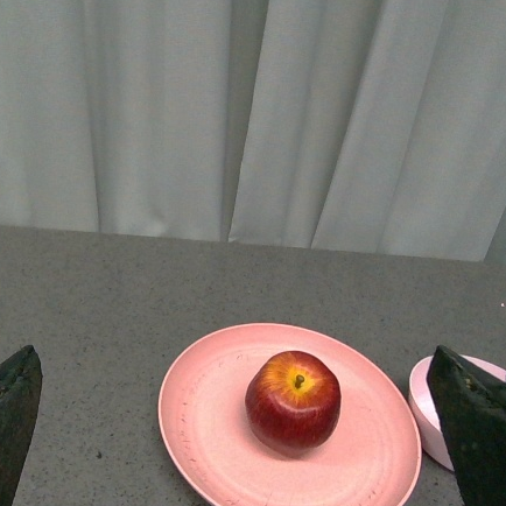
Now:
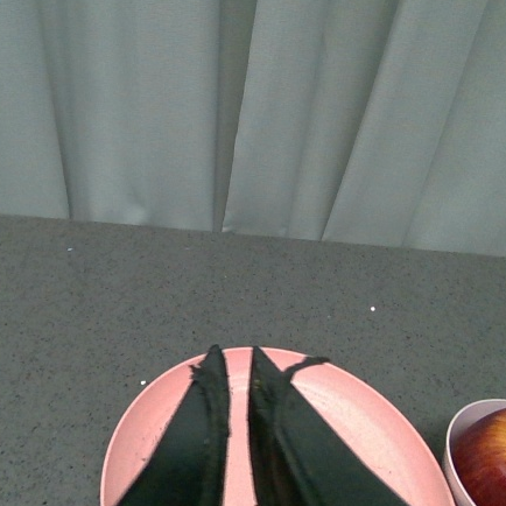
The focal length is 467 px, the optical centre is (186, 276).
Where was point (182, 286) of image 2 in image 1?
[199, 283]
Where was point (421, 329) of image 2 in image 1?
[392, 314]
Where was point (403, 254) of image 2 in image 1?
[378, 258]
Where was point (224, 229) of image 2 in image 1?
[230, 239]
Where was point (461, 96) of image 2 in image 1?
[417, 131]
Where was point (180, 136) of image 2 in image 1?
[194, 163]
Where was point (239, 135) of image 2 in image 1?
[243, 162]
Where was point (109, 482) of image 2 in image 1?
[164, 417]
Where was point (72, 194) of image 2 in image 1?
[102, 211]
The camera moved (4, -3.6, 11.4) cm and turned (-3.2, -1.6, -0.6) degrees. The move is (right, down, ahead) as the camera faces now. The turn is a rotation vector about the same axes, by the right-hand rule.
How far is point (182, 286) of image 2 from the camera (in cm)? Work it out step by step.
In image 1: (199, 283)
Lens distortion: small
Corrected for the turn = (199, 283) rotated by (3.2, 1.6, 0.6) degrees = (212, 257)
Disparity in x = 212 - 182 = 30 px
Pixels from centre = 212 - 186 = 26 px
Depth = (focal length * move right - pixels from centre * move ahead) / disparity = (467 * 4 - 26 * 11.4) / 30 = (1868 - 296.4) / 30 = 1571.6 / 30 = 52.4 cm
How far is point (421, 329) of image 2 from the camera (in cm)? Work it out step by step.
In image 1: (392, 314)
Lens distortion: small
Corrected for the turn = (392, 314) rotated by (3.2, 1.6, 0.6) degrees = (407, 290)
Disparity in y = 290 - 329 = -39 px
Pixels from centre = 290 - 276 = 14 px
Depth = (focal length * move down - pixels from centre * move ahead) / disparity = (467 * (-3.6) - 14 * 11.4) / (-39) = (-1681.2 - 159.6) / (-39) = -1840.8 / (-39) = 47.2 cm
